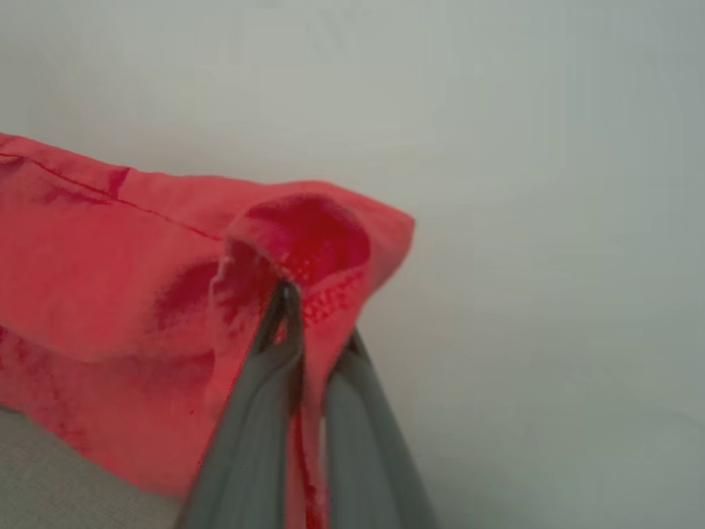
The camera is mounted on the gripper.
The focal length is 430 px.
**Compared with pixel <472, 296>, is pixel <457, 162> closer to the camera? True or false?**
true

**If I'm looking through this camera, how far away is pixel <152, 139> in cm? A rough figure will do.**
The z-distance from the camera to pixel <152, 139> is 29 cm.

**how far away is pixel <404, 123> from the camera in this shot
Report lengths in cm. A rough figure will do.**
From where the picture was taken, pixel <404, 123> is about 24 cm away.

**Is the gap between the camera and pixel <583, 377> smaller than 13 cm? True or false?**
false

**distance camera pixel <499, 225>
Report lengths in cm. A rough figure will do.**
Pixel <499, 225> is at a depth of 26 cm.

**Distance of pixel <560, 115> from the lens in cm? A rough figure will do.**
In this image, the depth of pixel <560, 115> is roughly 22 cm.

